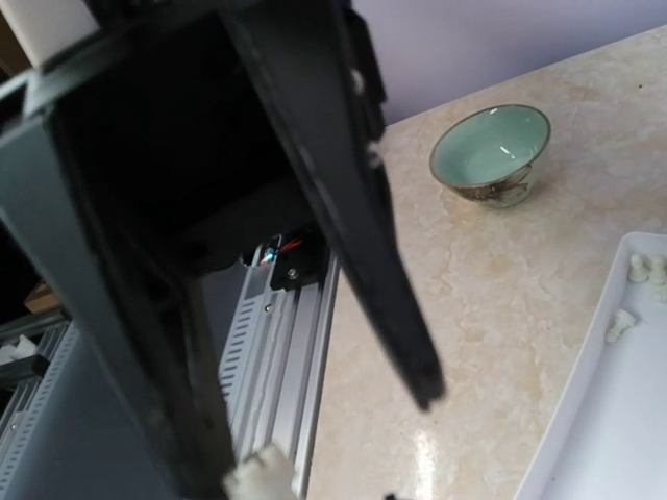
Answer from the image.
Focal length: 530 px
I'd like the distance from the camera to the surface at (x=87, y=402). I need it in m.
approx. 0.648 m
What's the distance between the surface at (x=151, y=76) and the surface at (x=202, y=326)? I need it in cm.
approx. 6.1 cm
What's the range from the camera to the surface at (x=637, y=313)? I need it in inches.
approx. 14.1 in
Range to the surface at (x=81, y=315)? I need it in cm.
approx. 8.4 cm
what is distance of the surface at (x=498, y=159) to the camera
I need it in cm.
approx. 51.5 cm
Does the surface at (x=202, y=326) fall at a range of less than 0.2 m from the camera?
yes
